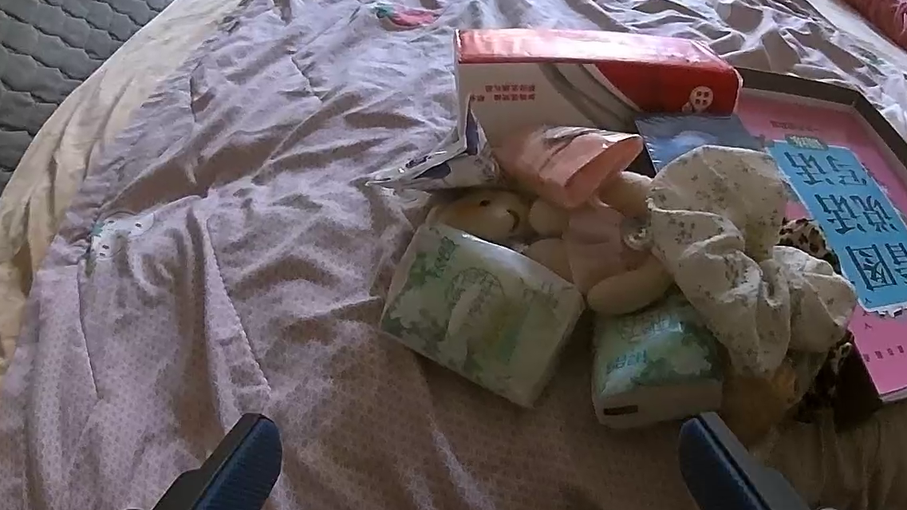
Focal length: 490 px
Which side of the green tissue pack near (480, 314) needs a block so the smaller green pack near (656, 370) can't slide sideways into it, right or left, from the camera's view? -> Right.
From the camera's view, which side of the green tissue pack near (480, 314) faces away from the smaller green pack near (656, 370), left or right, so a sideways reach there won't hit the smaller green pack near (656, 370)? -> Left.
